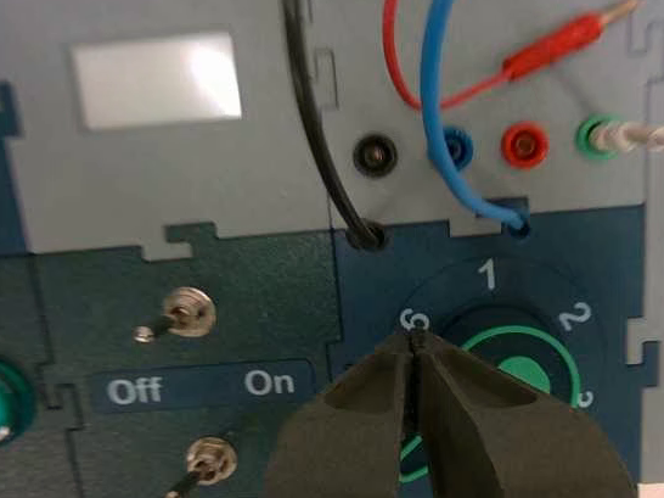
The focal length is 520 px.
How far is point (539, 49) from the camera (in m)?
0.145
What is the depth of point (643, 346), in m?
0.172
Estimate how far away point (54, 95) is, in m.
0.158
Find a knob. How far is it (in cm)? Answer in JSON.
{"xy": [525, 363], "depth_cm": 15.2}
